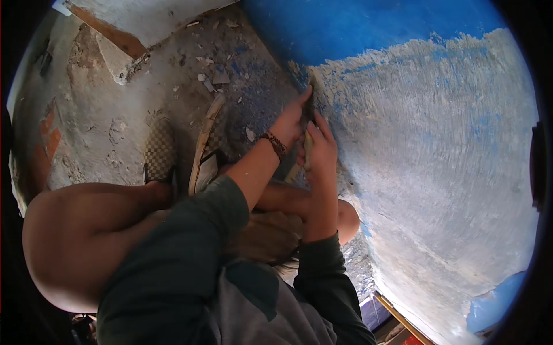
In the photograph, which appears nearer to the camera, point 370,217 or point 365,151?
point 365,151

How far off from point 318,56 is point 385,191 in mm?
339

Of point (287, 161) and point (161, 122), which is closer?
point (161, 122)

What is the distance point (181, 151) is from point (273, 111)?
27.0 cm

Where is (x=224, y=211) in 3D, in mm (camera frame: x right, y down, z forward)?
(-70, 66, 247)

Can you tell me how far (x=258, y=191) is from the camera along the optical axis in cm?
29.6

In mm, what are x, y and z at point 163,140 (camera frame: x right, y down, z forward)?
(-262, -62, 368)

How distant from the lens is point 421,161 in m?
0.218

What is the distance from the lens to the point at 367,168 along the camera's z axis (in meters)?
0.389

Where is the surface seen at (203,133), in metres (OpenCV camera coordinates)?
(-0.143, -0.068, 0.344)

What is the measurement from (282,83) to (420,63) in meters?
0.370

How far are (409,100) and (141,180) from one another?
0.632 m

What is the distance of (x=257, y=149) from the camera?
301 millimetres

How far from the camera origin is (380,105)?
24.1cm

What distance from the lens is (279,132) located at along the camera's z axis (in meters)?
0.321

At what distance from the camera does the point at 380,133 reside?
283 mm

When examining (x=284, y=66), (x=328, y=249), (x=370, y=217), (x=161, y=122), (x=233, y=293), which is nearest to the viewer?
(x=233, y=293)

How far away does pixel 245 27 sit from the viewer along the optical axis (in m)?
0.391

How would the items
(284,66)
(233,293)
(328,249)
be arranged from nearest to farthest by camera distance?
1. (233,293)
2. (328,249)
3. (284,66)

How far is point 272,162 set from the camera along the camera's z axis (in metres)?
0.306

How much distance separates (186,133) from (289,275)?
1.561ft

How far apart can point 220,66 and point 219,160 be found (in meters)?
0.252
